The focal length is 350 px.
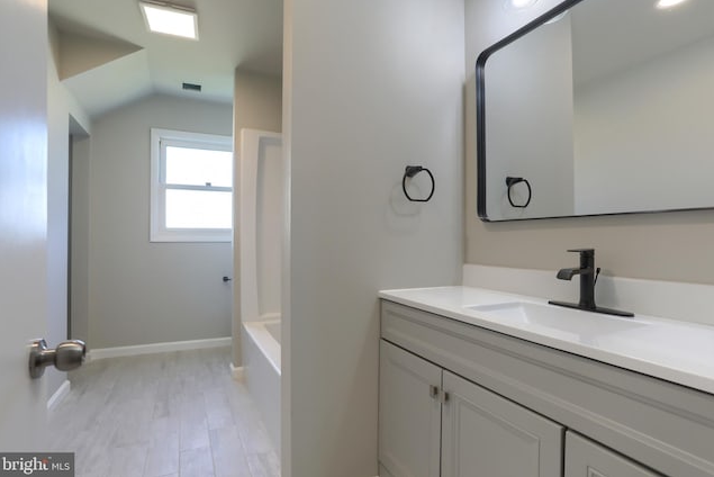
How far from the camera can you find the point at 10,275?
54 centimetres

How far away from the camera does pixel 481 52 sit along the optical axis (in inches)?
65.7

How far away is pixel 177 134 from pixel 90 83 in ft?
3.27

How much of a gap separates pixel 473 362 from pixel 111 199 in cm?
368

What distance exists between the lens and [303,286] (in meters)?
1.42

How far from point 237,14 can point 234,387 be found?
268 cm

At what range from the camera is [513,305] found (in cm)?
137

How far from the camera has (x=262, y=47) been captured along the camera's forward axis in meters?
2.59

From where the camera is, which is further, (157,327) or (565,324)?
(157,327)

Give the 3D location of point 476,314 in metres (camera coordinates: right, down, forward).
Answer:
(0.38, 0.24, 1.09)

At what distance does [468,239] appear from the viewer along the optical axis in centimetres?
178

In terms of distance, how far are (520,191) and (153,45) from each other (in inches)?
108

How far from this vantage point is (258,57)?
2.74m

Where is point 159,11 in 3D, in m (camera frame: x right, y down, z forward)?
(-1.22, -1.40, 2.14)

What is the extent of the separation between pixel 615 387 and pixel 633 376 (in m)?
0.05

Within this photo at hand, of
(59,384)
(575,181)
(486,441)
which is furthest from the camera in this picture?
(59,384)

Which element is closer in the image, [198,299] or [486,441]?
[486,441]

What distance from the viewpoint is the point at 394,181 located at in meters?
1.60

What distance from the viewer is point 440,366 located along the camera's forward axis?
1218 mm

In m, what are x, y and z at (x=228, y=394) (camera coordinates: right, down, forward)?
(-0.97, 1.18, 2.63)

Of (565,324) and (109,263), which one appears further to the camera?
(109,263)

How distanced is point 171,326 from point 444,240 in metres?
3.16

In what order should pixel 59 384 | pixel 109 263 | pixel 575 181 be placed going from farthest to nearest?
pixel 109 263, pixel 59 384, pixel 575 181
